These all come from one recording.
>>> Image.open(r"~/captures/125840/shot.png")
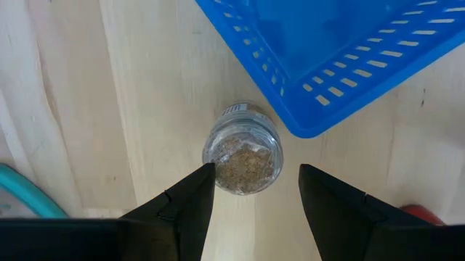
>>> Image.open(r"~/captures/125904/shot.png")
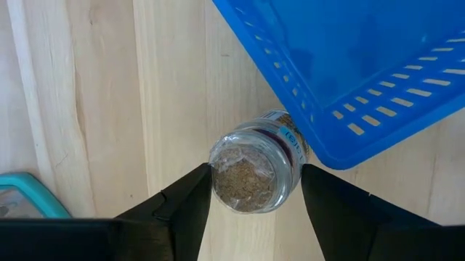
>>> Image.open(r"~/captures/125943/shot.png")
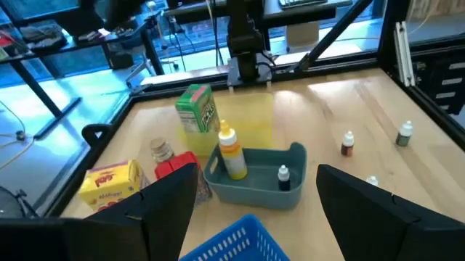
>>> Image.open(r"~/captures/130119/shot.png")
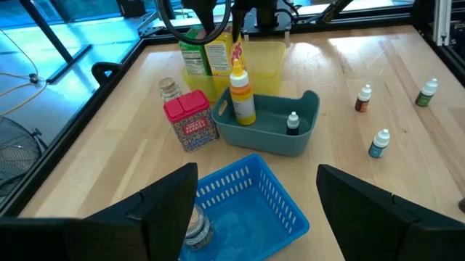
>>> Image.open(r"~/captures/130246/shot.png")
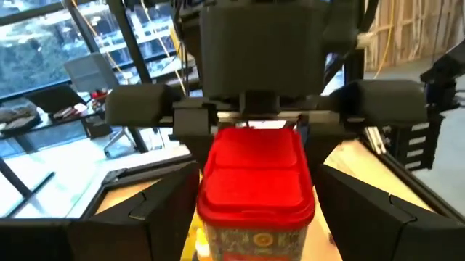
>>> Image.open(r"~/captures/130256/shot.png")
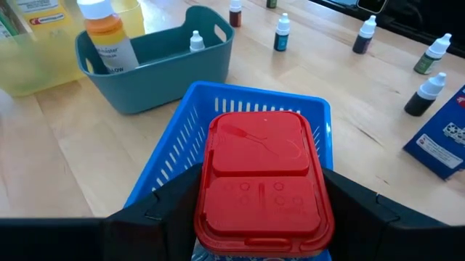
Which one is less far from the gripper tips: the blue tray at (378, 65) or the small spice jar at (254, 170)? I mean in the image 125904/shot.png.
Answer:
That's the small spice jar.
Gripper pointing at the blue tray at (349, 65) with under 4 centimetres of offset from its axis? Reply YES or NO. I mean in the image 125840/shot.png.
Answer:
NO.
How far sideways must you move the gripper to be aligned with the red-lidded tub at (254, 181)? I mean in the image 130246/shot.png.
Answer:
0.2 centimetres left, more or less.
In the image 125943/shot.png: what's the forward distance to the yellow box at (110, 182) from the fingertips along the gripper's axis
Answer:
Still 16.5 centimetres.
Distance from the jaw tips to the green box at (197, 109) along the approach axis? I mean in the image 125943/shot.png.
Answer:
Approximately 32.4 centimetres.
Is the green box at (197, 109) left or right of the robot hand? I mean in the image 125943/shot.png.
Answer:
Going by the photo, left.
